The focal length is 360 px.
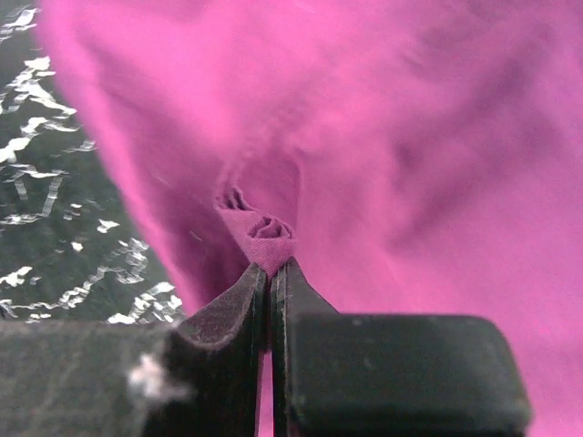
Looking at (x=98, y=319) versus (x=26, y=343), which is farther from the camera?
(x=98, y=319)

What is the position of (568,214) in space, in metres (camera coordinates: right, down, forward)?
(0.152, -0.004, 0.194)

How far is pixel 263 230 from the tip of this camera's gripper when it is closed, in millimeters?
14

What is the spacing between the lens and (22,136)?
0.290 meters

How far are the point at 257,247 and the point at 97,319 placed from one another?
0.780 feet

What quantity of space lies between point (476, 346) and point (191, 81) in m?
0.227

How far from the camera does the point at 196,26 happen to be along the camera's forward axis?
0.214m

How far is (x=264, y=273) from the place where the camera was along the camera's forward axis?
0.410 feet

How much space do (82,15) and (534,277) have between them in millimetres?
302

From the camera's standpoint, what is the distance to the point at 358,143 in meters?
0.223

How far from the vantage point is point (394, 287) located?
230 mm

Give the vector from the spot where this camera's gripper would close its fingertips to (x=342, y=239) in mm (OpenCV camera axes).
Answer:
(40, -5, 84)

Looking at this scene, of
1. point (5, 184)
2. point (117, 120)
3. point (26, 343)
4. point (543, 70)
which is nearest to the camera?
point (26, 343)

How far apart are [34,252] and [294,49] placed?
0.272 meters

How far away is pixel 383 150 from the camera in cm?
22.0

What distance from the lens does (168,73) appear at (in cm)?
21.8

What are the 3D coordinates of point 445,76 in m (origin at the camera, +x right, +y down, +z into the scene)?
(0.088, -0.084, 0.204)

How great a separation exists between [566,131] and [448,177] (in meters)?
0.061

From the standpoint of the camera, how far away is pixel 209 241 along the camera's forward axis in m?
0.230

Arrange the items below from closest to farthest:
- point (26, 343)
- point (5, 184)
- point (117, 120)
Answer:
1. point (26, 343)
2. point (117, 120)
3. point (5, 184)

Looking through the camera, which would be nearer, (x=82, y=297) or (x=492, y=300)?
(x=492, y=300)

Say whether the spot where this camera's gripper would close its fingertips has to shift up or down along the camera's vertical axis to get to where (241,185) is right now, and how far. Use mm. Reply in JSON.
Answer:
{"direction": "up", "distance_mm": 40}

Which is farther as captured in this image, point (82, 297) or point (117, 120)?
point (82, 297)

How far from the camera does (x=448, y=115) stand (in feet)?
0.677

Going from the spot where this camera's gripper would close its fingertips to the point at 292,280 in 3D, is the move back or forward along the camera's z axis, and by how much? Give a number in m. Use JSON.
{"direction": "back", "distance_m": 0.040}

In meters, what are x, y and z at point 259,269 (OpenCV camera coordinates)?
(-0.011, 0.016, 0.123)

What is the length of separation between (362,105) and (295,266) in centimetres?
13.1
